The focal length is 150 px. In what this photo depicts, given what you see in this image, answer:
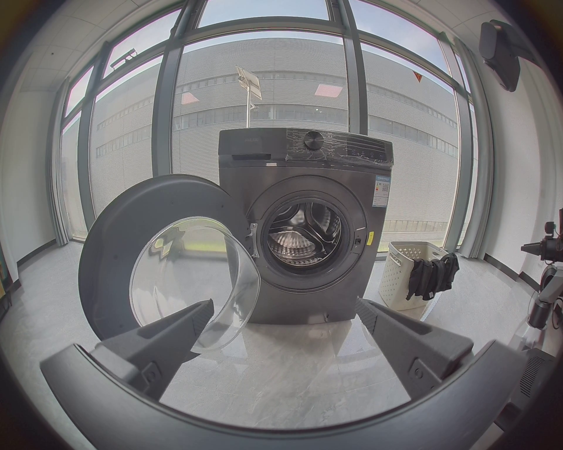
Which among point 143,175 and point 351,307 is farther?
point 143,175

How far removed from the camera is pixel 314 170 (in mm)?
444

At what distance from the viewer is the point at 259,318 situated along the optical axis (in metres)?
0.645

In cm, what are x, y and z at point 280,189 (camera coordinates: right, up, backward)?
(-0.2, 11.1, -46.8)

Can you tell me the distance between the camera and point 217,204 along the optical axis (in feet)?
1.088

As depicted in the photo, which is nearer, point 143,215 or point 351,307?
point 143,215

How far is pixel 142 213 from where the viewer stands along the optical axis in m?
0.185

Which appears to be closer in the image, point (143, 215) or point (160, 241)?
point (143, 215)

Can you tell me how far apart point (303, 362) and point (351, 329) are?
0.982 ft

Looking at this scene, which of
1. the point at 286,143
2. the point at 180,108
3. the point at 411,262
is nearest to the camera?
the point at 286,143

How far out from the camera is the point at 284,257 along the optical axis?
61.7 centimetres

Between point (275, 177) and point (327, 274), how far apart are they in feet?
1.350

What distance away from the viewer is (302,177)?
1.490 ft

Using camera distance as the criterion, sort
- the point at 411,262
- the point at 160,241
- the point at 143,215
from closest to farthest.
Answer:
the point at 143,215, the point at 160,241, the point at 411,262

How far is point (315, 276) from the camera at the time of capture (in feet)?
1.880

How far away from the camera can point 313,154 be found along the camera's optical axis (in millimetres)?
423

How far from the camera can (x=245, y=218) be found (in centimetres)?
43.7

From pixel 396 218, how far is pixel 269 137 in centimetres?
134.6

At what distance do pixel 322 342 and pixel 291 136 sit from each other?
2.727 ft

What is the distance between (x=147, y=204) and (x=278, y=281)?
50.7 centimetres

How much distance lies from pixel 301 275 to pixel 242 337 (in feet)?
1.364

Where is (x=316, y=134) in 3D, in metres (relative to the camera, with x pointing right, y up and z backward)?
(0.104, 0.269, -0.407)

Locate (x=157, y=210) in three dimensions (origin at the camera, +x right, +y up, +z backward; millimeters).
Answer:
(-205, 24, -208)
